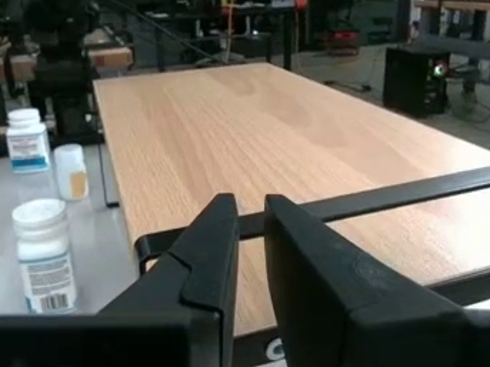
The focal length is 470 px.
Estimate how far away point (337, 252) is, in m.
0.08
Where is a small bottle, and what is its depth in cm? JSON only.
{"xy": [39, 216], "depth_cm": 34.6}
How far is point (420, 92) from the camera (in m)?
3.70
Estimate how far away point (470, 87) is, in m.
4.10
